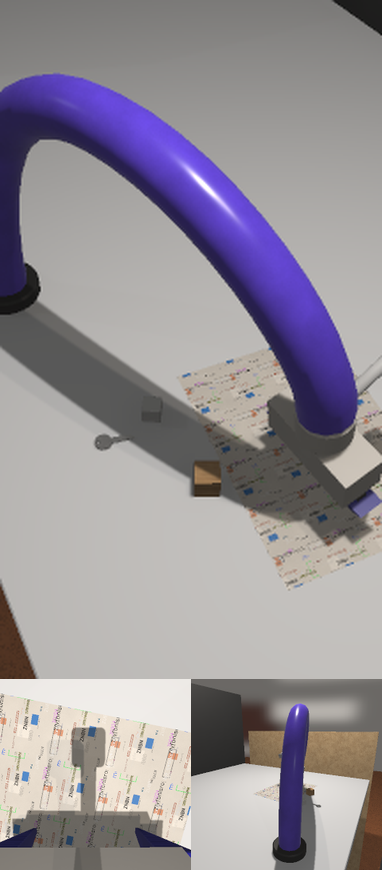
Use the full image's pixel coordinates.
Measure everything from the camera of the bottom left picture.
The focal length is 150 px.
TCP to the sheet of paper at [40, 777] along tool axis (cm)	2.2
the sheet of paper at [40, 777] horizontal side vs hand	left
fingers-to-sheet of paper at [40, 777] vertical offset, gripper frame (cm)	5.0 up
